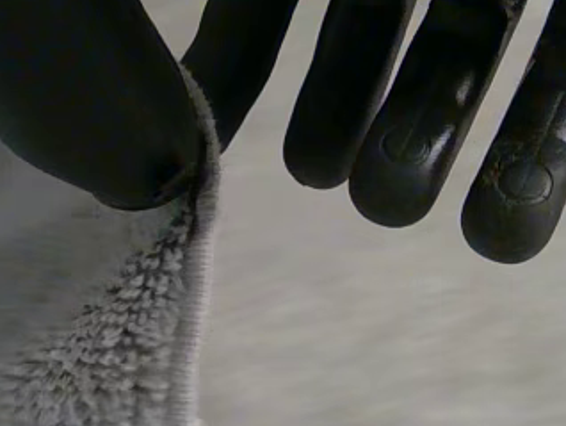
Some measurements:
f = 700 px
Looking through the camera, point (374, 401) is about 54 centimetres away.
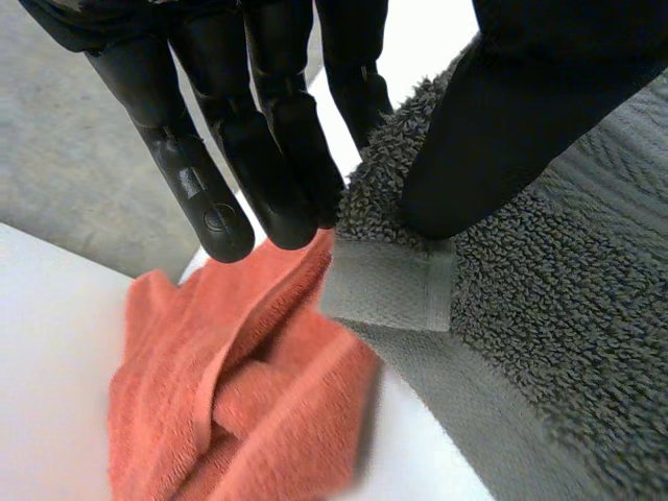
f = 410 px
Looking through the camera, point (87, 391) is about 39 centimetres away.
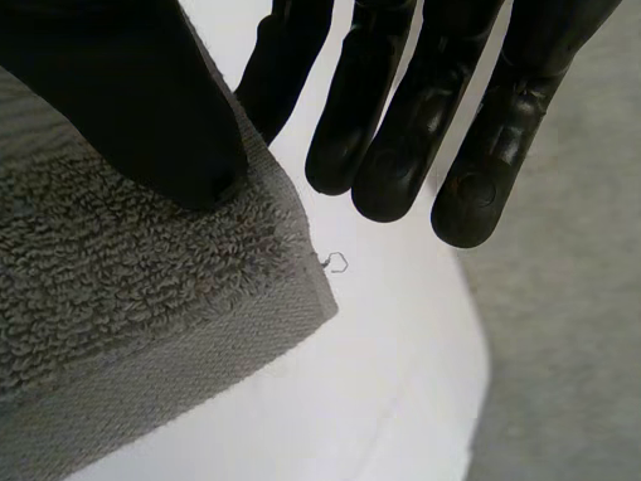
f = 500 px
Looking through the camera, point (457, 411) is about 49 centimetres away.
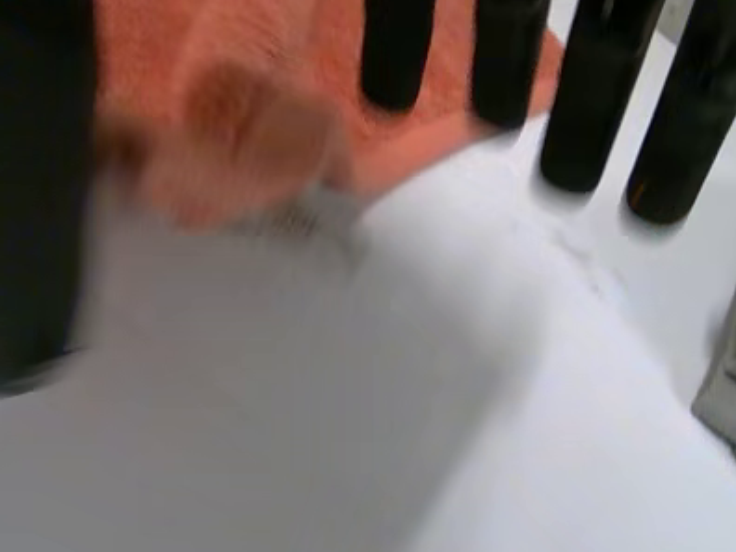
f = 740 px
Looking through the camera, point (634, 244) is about 31 centimetres away.
